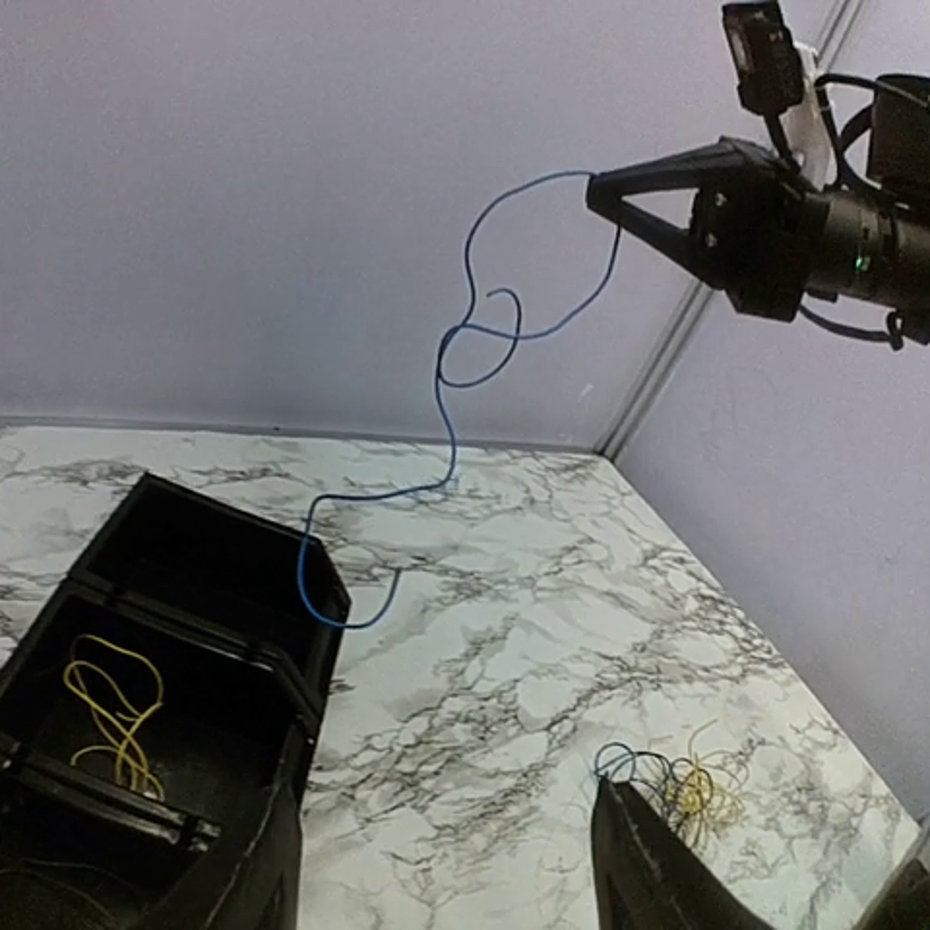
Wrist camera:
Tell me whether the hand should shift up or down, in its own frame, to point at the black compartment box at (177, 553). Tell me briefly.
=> It's down.
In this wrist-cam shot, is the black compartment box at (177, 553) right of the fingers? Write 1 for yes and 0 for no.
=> 0
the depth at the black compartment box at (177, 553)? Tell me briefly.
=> 47.0 cm.
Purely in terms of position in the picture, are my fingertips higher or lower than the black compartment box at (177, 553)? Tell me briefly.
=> The fingertips are lower in the picture.
